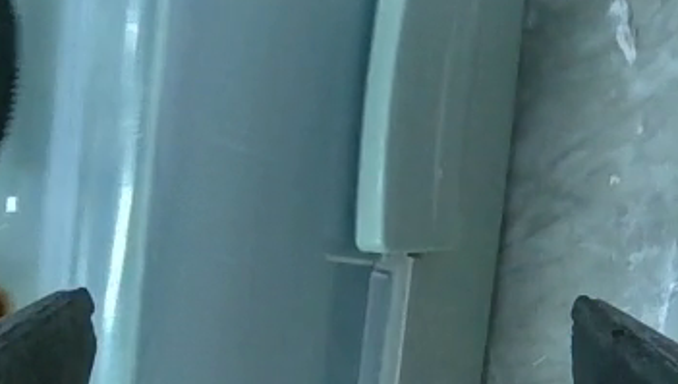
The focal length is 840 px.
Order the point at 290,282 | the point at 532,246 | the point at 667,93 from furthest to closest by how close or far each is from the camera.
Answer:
the point at 532,246 > the point at 667,93 > the point at 290,282

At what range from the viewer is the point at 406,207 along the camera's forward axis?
25.7cm

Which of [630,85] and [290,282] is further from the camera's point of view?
[630,85]

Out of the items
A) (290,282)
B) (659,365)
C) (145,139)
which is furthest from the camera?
(290,282)

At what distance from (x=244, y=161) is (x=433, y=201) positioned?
67 millimetres

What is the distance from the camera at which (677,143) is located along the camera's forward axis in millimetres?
331

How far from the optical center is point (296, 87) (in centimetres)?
24.5

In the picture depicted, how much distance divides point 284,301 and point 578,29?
0.189 metres

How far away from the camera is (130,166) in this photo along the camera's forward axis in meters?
0.209

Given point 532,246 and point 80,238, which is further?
point 532,246

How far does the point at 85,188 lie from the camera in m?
0.214

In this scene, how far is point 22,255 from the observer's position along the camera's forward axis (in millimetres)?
228

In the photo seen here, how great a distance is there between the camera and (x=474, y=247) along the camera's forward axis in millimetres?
332

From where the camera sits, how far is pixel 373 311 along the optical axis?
0.274 metres

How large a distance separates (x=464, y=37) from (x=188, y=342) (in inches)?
5.33

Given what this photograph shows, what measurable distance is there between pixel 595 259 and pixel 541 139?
0.187 feet

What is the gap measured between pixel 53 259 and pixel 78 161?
27mm

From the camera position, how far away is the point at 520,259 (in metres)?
0.368

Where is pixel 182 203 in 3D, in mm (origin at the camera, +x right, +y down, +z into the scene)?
(-40, 3, 219)

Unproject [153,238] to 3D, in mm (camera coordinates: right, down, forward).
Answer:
(-47, 12, 213)

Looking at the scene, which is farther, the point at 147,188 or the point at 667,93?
the point at 667,93

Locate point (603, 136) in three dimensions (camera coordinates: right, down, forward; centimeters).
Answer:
(11.2, -2.3, 34.8)

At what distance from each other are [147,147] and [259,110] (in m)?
0.038
